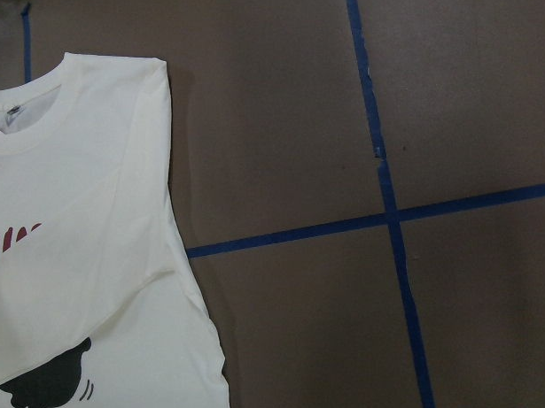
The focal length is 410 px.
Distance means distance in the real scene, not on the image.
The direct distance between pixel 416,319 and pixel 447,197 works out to 4.1 inches.
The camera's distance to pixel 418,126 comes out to 14.0 inches.
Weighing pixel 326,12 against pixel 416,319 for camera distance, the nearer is pixel 416,319.
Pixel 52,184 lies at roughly 18.7 inches from the camera.
